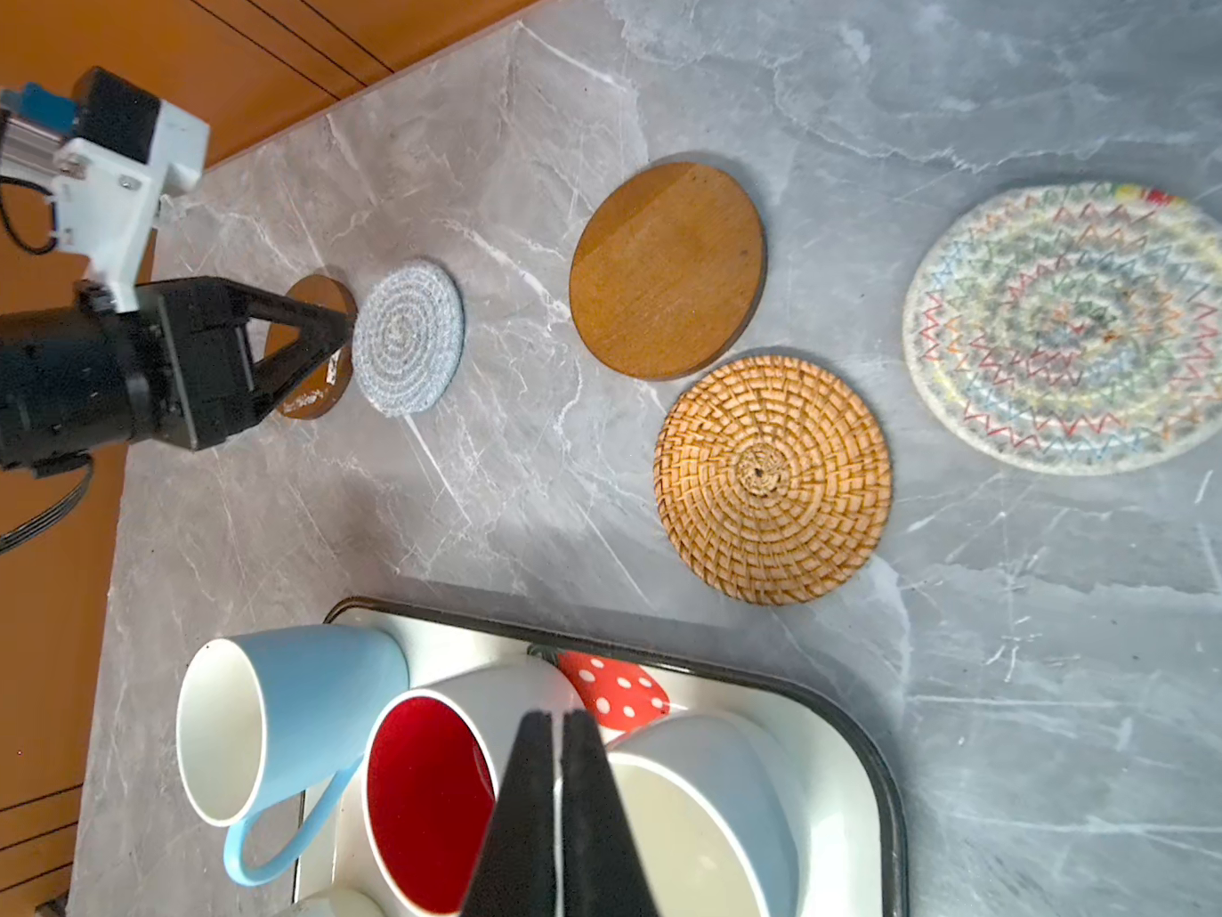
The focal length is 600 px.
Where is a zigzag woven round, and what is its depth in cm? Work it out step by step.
Location: (1087, 326)
Edges: (1089, 182), (1089, 474)
Size in the image = 474 - 182 = 292 px
True size ~ 10.3 cm
Depth = focal length * true size / size in the image = 600 * 10.3 / 292 = 21.2 cm
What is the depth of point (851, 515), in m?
0.256
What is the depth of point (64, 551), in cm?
63.8
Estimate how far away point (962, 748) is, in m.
0.229
